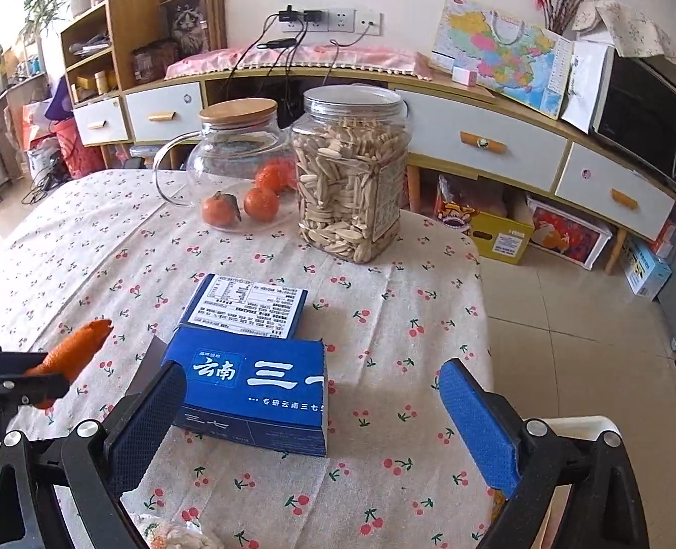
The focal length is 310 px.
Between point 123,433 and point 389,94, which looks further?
point 389,94

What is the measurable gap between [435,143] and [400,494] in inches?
29.91

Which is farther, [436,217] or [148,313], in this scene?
[436,217]

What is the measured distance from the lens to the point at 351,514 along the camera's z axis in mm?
145

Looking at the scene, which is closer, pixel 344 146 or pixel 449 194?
pixel 344 146

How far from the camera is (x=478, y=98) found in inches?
23.87

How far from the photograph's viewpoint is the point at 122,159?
3.513ft

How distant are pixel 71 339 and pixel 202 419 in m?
0.11

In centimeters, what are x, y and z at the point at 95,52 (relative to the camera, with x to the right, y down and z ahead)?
(-87.7, -84.3, 66.1)

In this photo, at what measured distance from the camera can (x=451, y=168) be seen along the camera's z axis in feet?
2.46

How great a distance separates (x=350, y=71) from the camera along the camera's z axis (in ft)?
2.12

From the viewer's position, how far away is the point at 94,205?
1.207ft

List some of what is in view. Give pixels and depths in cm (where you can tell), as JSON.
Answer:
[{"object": "crumpled white wrapper", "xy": [183, 544]}, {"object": "blue carton", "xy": [259, 392], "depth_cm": 16.1}]

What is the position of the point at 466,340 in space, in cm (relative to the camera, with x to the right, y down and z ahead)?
(11.0, 5.6, 24.6)

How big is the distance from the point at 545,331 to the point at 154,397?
79.7 centimetres

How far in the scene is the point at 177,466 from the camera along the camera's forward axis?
0.507 ft

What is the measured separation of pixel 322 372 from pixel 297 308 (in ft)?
0.23

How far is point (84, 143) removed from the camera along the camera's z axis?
960 millimetres
